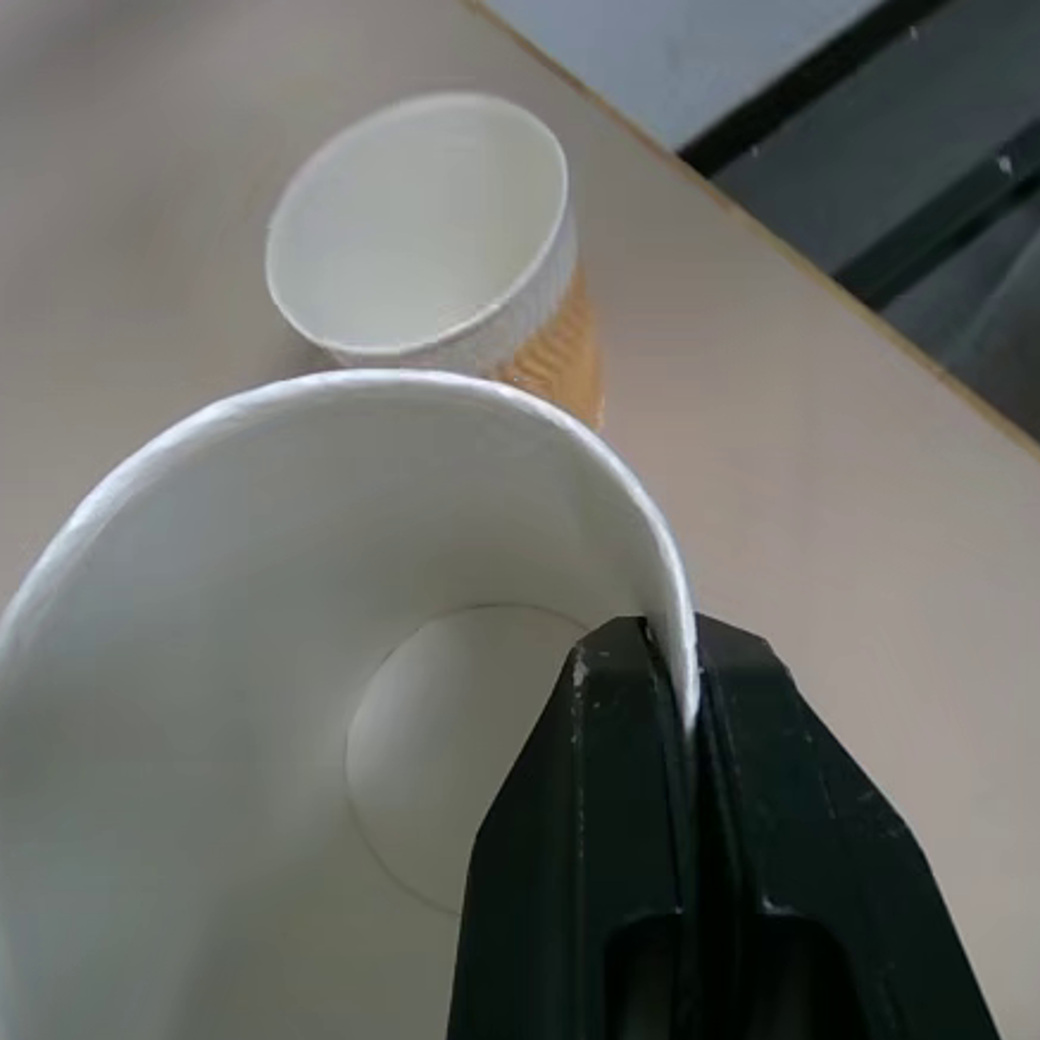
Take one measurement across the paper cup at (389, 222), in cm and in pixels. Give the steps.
True size ≈ 7.3 cm
Edge pixels: (284, 197), (580, 269)
Size in the image = √((580 − 284)² + (269 − 197)²) = 305 px
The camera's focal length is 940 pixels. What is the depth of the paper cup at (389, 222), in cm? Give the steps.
Depth = focal length × true size ÷ size in the image = 940 × 7.3 ÷ 305 = 22.5 cm
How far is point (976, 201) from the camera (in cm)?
93.1
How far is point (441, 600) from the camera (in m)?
0.144
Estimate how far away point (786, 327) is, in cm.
27.1
